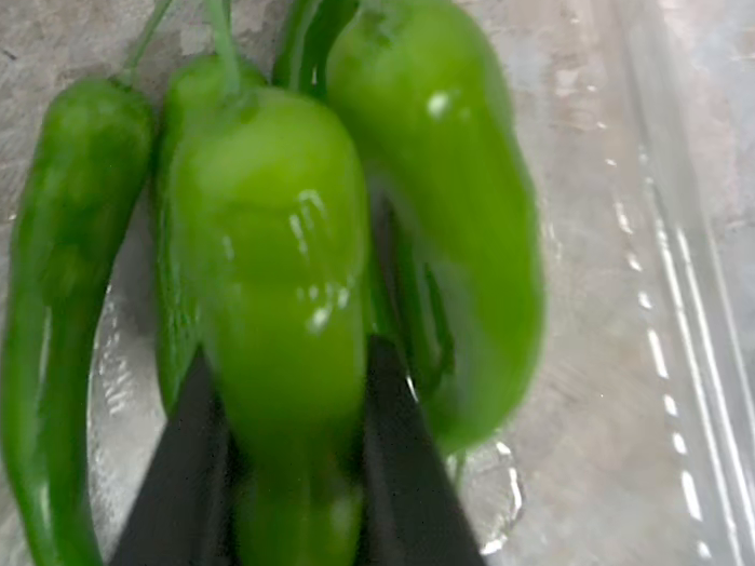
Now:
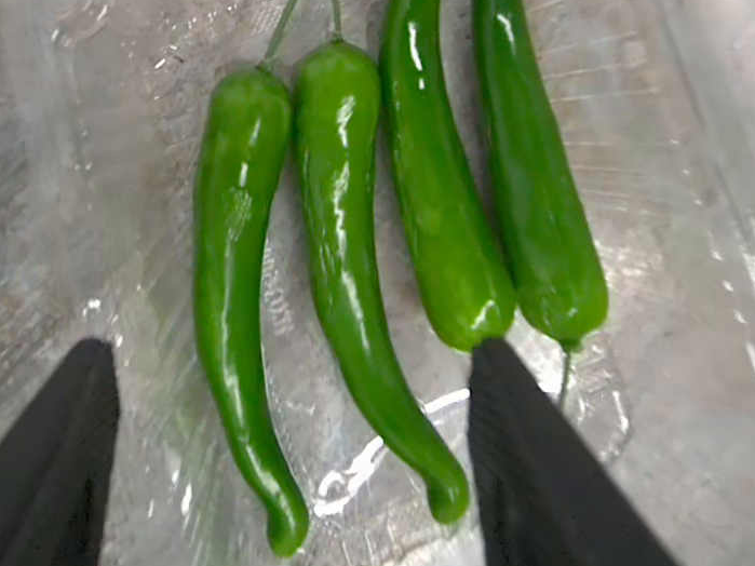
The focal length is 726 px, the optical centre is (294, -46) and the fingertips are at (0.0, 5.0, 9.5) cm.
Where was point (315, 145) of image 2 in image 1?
[176, 188]
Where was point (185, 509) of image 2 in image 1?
out of view
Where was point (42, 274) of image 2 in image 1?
out of view
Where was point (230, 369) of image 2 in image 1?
[38, 475]
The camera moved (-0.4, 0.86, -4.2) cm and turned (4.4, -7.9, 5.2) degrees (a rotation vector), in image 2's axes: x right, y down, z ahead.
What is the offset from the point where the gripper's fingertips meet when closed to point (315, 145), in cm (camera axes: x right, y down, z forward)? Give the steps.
Match in image 1: (176, 188)
Lens distortion: small
With the camera's turn undone = (176, 188) rotated by (-4.4, 7.9, -5.2) degrees = (300, 254)
Parallax in y = 254 - 145 = 109 px
Pixels from centre = 254 - (-46) = 300 px
Depth = (focal length * move down - pixels from centre * move ahead) / parallax = (726 * 0.86 - 300 * (-4.2)) / 109 = (624.36 - (-1260)) / 109 = 1884.36 / 109 = 17.3 cm
Right of the camera: about 0.5 cm
Down from the camera: about 4.2 cm
From the fingertips = (right, down, depth) - fingertips = (0.5, 4.2, 17.3) - (0.0, 5.0, 9.5) = (0.5, -0.8, 7.8) cm
Between the fingers? no
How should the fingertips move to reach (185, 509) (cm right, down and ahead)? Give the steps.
Match in image 1: out of view, so can't triangulate
Depth by eye: about 17.7 cm
Right of the camera: about -2.7 cm
Down from the camera: about 12.7 cm
From the fingertips = (right, down, depth) - fingertips = (-2.7, 12.7, 17.7) - (0.0, 5.0, 9.5) = (-2.7, 7.7, 8.2) cm
Between the fingers? no
